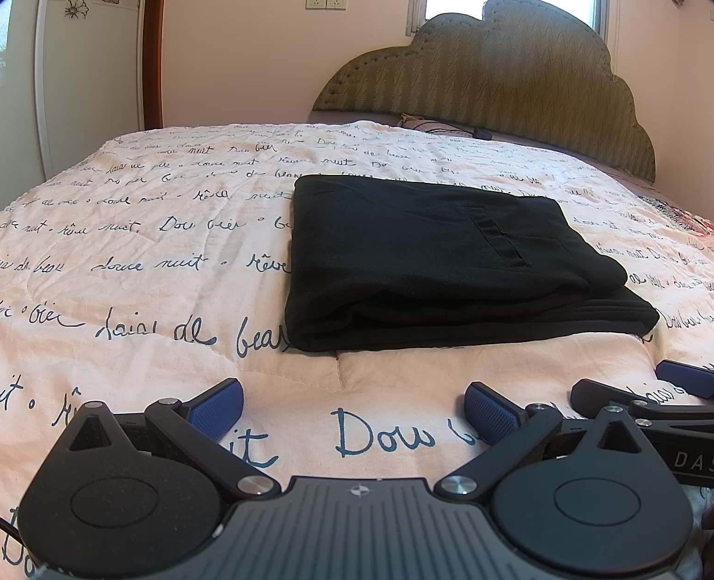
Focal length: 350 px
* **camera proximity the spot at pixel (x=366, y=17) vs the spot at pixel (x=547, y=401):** the spot at pixel (x=547, y=401)
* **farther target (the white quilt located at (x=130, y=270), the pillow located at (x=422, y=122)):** the pillow
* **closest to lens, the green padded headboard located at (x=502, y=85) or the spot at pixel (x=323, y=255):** the spot at pixel (x=323, y=255)
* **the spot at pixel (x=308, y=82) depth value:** 131.3 cm
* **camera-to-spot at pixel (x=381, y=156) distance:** 49.0 cm
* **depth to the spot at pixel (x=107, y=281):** 18.7 cm
